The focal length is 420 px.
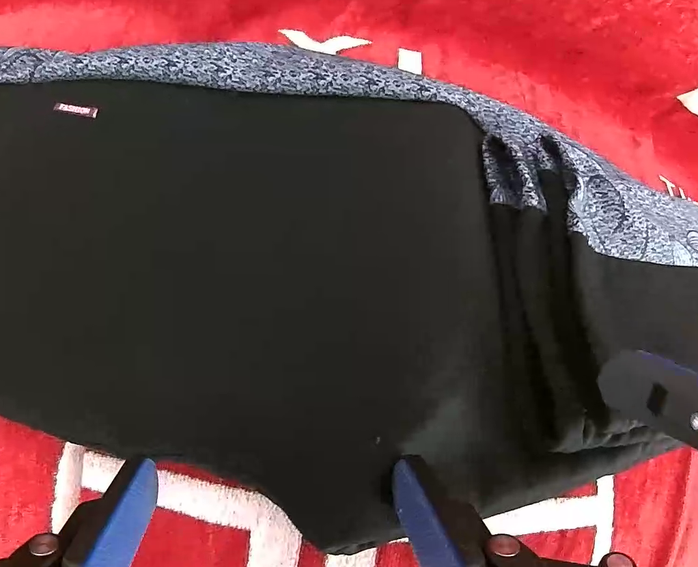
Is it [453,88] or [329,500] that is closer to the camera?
[329,500]

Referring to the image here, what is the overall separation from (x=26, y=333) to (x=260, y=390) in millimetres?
91

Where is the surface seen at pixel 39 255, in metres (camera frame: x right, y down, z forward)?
(-0.117, -0.016, 0.131)

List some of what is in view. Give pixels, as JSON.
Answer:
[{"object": "blue-grey patterned band", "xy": [202, 63]}]

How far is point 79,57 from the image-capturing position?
15.9 centimetres

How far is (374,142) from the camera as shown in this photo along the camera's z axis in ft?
0.59

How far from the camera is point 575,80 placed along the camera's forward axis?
290 mm

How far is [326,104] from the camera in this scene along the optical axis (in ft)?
0.61

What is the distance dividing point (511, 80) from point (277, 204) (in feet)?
0.74

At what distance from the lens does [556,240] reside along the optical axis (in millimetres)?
176

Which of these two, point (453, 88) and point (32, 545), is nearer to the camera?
point (32, 545)

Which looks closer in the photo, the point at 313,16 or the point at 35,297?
the point at 35,297

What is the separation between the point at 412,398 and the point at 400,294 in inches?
1.55

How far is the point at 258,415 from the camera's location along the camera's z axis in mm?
136

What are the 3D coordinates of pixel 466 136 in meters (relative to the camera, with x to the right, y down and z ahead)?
(0.057, -0.071, 0.189)

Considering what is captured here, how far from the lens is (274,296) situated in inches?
5.97

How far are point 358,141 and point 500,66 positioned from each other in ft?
0.61

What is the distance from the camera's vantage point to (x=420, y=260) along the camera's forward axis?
0.17 metres
